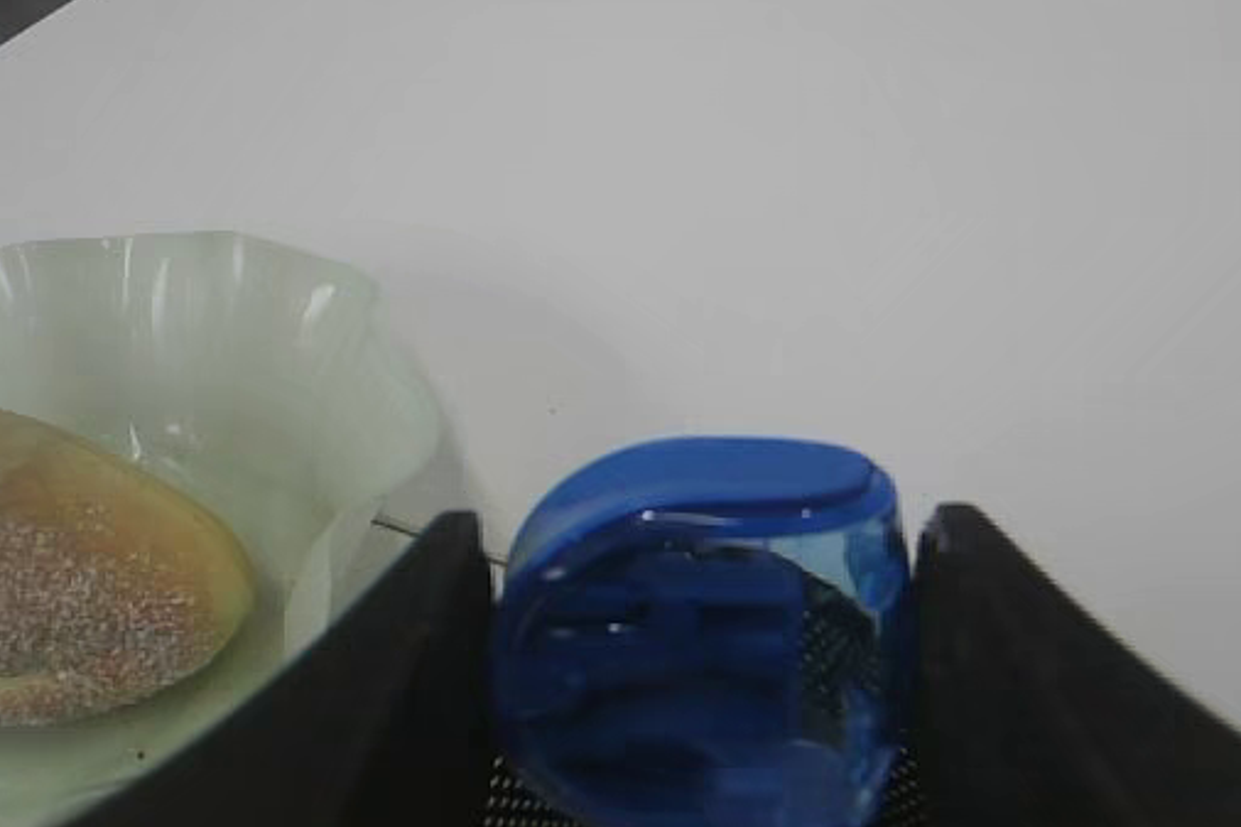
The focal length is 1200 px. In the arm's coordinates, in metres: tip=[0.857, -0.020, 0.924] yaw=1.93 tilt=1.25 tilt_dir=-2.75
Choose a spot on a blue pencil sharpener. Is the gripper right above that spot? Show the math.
Blue pencil sharpener: pixel (700, 668)
Going straight down, the gripper lands: below the picture
Error right in the picture ~ 0.000 m
Error up in the picture ~ -0.013 m, after correcting for the viewing angle (in raw pixels, the point is above the landing spot)
Picture right, in the arm's axes = (cos(yaw), sin(yaw)) = (cos(1.93), sin(1.93)) = (-0.352, 0.936)
Picture up, in the arm's axes = (-sin(yaw), cos(yaw)) = (-0.936, -0.352)
Move = error right * picture right + error up * picture up = 0.000 * (-0.352, 0.936) + (-0.013) * (-0.936, -0.352) = (0.012, 0.005) m
Goal = tip + move = (0.857, -0.020) + (0.012, 0.005) = (0.869, -0.015) m
Length of the move = sqrt(0.012**2 + 0.005**2) = 0.013 m
Lined up (within 0.02 m)? 0.013 < 0.02, so yes
